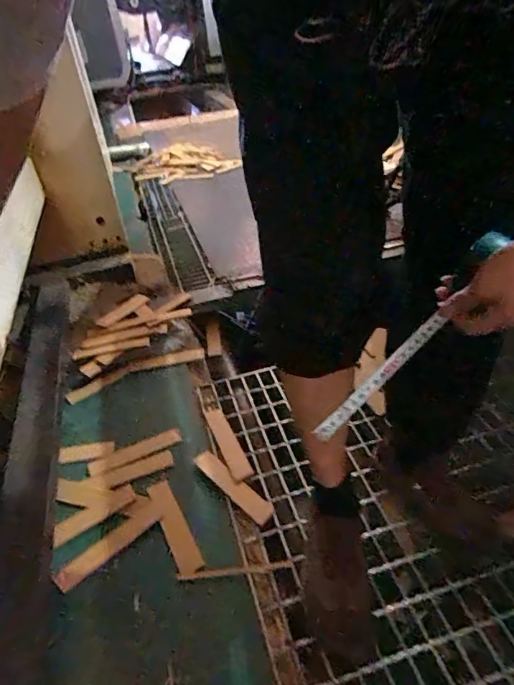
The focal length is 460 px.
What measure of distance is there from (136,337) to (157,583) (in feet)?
2.116

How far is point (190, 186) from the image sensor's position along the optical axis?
2.354 meters

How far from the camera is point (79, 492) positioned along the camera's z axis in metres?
0.854

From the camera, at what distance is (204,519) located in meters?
0.810

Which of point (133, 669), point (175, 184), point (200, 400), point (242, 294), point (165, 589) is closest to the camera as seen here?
point (133, 669)

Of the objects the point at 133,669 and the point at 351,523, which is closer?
the point at 133,669

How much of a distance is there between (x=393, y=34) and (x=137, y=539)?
0.797 meters

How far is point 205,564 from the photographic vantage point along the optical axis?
2.452 feet

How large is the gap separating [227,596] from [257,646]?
0.083 m

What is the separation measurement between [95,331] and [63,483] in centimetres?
47.5

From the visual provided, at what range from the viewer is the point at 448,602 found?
2.204ft

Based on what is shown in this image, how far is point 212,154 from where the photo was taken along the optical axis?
241.9cm

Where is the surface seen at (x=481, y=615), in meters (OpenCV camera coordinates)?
(0.316, 0.385, 0.651)

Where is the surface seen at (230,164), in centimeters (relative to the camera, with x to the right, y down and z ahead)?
(-13.2, -89.2, 231.6)

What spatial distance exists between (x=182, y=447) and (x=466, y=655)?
1.871 ft

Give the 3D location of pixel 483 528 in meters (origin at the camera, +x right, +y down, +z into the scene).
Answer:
(0.355, 0.291, 0.723)

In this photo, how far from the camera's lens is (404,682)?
597 millimetres

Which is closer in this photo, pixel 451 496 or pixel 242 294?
pixel 451 496

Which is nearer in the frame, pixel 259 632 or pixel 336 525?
pixel 259 632

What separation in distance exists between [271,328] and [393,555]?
69.4 centimetres

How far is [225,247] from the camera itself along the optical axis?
2.295m

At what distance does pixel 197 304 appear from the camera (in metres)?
1.368

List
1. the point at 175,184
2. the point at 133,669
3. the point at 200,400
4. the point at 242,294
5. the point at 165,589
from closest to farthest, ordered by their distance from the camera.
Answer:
the point at 133,669 → the point at 165,589 → the point at 200,400 → the point at 242,294 → the point at 175,184
